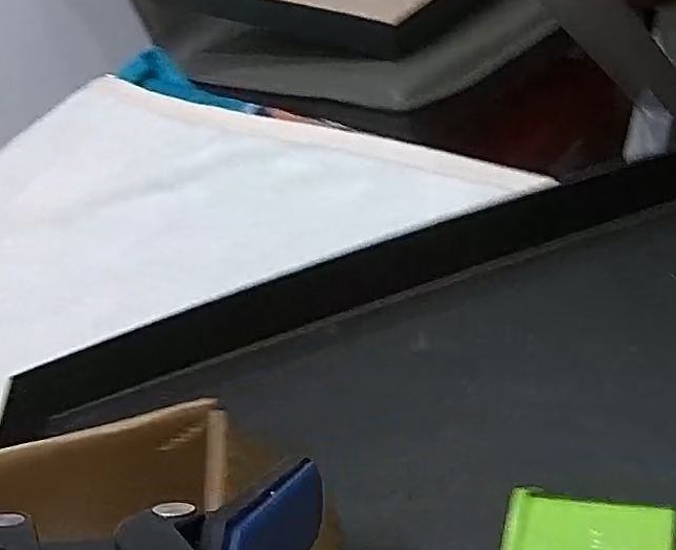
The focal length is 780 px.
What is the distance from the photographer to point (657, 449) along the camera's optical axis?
0.262 metres

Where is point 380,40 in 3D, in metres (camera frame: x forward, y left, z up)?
(0.600, -0.029, 0.185)

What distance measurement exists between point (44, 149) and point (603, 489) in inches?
23.91

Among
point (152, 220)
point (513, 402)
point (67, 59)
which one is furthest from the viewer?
point (67, 59)

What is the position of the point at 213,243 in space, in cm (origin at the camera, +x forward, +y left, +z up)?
(46.8, 7.5, 1.9)

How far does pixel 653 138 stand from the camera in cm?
67.5

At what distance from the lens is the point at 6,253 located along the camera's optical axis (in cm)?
57.6

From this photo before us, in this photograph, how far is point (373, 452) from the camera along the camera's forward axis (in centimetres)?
31.1

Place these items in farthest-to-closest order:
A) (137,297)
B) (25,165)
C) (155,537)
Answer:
(25,165), (137,297), (155,537)

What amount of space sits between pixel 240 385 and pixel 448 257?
115 mm

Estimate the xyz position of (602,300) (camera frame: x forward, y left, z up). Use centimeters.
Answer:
(32.1, -11.3, -1.1)

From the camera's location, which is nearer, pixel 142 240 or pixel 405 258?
pixel 405 258

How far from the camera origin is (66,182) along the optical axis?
62.2 cm

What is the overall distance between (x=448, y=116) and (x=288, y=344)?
279 mm

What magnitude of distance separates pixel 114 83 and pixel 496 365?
564 millimetres

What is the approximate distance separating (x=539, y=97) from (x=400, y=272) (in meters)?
0.401

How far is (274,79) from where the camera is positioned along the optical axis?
68.4 cm

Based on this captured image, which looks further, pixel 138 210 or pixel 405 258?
pixel 138 210

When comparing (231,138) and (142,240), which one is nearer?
(142,240)

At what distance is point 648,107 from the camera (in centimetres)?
66.7

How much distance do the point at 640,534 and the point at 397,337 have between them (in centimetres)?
16.7

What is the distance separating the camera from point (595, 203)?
1.127ft

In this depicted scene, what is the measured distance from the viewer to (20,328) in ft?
1.597
